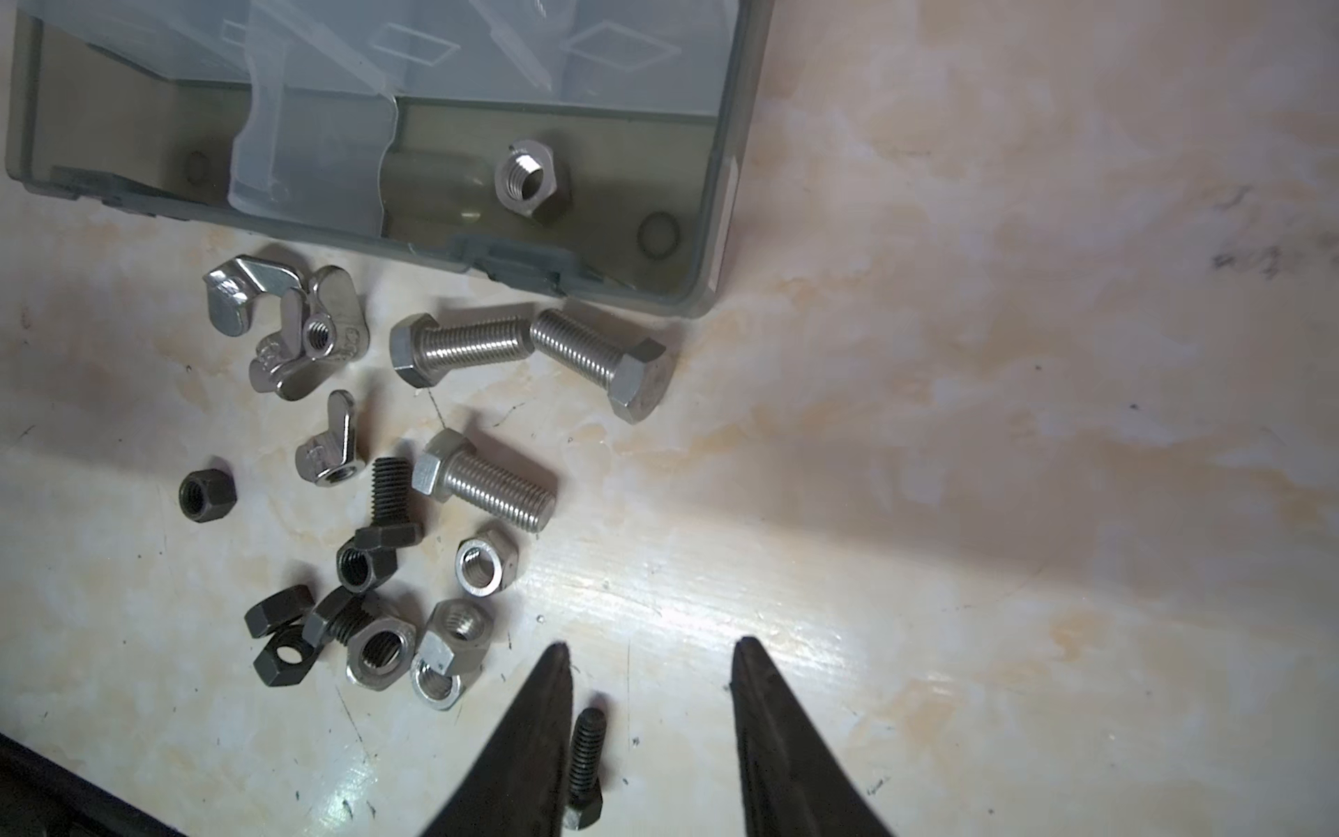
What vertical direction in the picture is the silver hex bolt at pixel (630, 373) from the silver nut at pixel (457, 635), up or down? Up
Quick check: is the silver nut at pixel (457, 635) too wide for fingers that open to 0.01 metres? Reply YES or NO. YES
